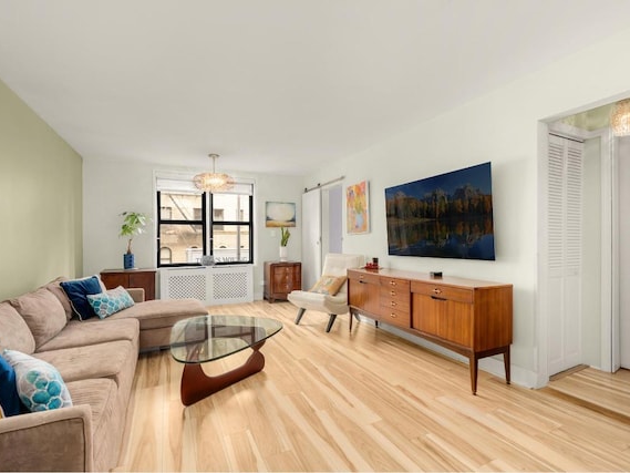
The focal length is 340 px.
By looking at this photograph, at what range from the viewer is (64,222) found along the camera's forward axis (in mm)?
4260

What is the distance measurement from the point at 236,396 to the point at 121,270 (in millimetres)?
3367

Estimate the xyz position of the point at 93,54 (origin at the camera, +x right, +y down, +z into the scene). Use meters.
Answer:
(-1.47, -1.21, 2.33)

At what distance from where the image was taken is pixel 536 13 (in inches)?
72.6

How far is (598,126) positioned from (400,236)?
2010 millimetres

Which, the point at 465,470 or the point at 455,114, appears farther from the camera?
the point at 455,114

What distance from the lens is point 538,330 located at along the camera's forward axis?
252cm

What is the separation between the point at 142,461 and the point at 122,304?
2143mm

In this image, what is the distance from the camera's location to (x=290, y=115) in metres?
3.44

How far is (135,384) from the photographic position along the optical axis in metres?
2.74

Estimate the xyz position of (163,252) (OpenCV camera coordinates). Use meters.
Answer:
(-2.54, 0.26, 5.85)

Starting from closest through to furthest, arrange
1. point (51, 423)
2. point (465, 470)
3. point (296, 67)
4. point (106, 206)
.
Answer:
1. point (51, 423)
2. point (465, 470)
3. point (296, 67)
4. point (106, 206)

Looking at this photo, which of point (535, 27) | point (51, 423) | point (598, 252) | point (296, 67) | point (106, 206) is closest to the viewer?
point (51, 423)

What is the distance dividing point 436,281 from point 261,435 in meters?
1.75

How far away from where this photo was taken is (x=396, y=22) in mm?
1947

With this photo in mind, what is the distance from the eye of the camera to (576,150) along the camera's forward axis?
2.86 metres

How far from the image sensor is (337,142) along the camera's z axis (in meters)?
4.38

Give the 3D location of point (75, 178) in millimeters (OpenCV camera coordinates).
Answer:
(-3278, -792, 4822)

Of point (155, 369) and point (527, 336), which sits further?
point (155, 369)

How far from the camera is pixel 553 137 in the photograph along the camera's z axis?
106 inches

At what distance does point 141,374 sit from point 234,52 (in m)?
2.66

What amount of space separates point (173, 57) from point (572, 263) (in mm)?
3544
